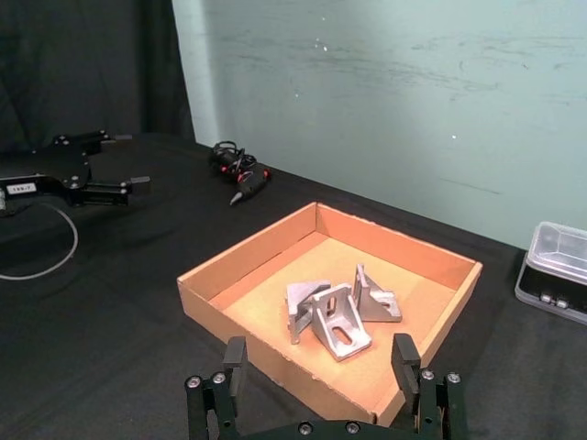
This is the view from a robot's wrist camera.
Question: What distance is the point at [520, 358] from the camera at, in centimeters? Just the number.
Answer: 29.3

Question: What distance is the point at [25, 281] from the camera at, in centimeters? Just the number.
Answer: 37.3

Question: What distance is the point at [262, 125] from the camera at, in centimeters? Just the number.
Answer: 104.3

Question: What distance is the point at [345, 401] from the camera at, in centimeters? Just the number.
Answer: 22.1

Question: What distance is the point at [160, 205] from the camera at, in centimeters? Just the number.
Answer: 52.7

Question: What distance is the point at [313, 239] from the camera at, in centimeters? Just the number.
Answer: 44.6

